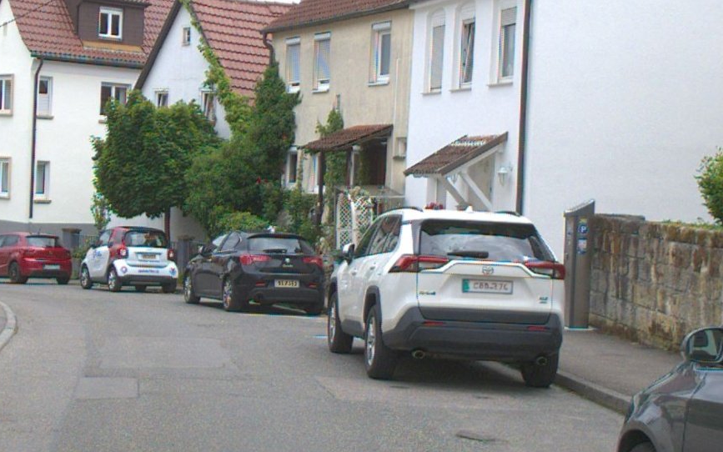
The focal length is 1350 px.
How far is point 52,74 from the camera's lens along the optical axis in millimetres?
46823

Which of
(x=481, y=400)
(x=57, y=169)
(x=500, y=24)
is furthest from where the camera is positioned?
(x=57, y=169)

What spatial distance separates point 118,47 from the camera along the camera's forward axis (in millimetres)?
49406

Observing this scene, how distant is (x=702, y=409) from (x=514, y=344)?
7371 millimetres

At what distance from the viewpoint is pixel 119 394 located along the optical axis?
11348mm

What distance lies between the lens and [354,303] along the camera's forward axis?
15.0 metres

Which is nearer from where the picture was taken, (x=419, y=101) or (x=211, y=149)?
(x=419, y=101)

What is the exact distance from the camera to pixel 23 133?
153 ft

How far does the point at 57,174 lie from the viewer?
47.2m

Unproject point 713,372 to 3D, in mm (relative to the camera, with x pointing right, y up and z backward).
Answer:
(1394, -554, -5562)

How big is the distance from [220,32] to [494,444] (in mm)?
31924

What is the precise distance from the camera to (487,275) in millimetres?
12875

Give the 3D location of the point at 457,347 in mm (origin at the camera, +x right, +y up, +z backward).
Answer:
(886, -1081, -12792)

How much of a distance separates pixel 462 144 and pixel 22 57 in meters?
25.3

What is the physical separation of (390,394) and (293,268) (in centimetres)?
1174

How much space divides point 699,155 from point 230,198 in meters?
13.8

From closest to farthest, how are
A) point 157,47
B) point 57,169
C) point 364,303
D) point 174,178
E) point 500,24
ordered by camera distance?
point 364,303, point 500,24, point 174,178, point 157,47, point 57,169

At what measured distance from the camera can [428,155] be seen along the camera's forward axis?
28.5 m

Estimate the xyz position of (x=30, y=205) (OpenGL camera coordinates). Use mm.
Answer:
(-11615, 687, -46489)

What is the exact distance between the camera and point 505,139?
2471 cm

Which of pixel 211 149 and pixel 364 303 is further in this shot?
pixel 211 149

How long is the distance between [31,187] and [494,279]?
35.9 meters
